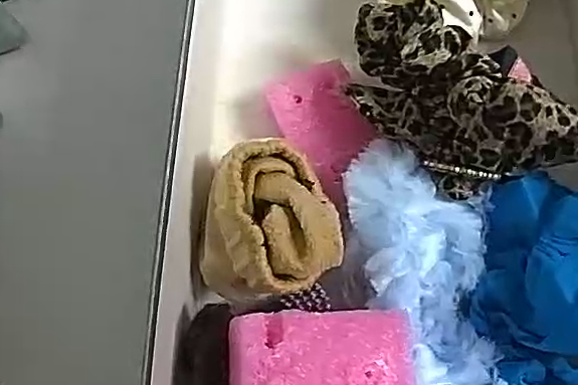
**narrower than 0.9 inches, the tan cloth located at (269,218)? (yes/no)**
No.

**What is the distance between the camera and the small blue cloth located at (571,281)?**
The camera is 7.9 inches from the small blue cloth located at (571,281).

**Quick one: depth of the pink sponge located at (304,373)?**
8.3 inches or so.

